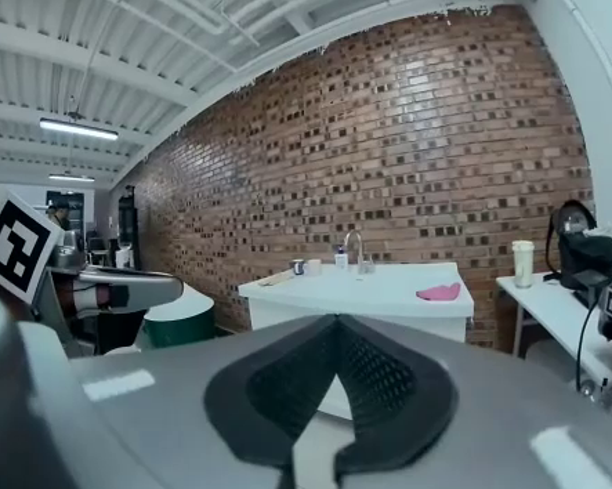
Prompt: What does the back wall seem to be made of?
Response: The back wall seems to be made of brick.

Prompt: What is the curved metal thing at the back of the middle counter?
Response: It is a tap.

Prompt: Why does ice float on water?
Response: Ice floats because it is less dense than liquid water.

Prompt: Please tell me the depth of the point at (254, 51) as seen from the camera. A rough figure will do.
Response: 160 centimeters from the camera.

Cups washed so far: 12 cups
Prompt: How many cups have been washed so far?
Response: So far, 12 cups have been washed.

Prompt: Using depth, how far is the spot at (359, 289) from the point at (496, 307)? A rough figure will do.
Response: Roughly 78 centimeters.

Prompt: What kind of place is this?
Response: An indoor workshop or lab-like room.

